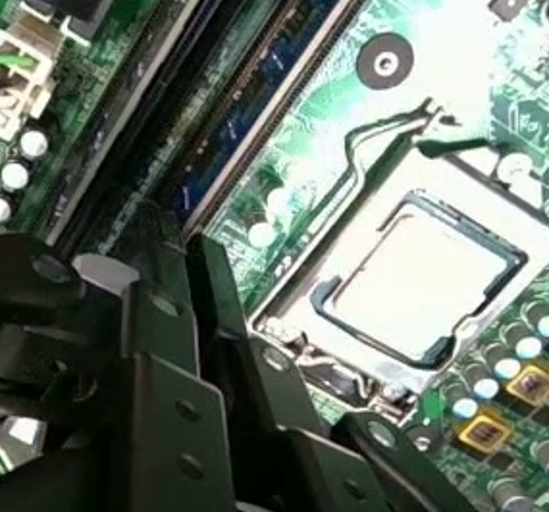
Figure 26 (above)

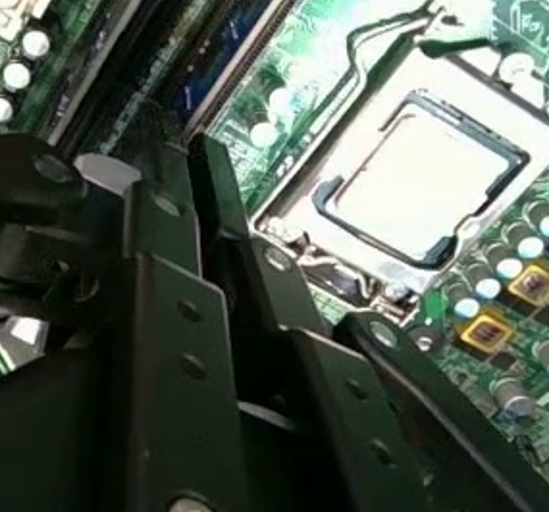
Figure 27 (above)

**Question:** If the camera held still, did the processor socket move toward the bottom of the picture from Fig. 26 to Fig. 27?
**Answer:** no

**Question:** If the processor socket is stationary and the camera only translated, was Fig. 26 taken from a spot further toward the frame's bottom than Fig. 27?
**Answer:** no

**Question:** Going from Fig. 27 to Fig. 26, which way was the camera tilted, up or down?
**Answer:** up

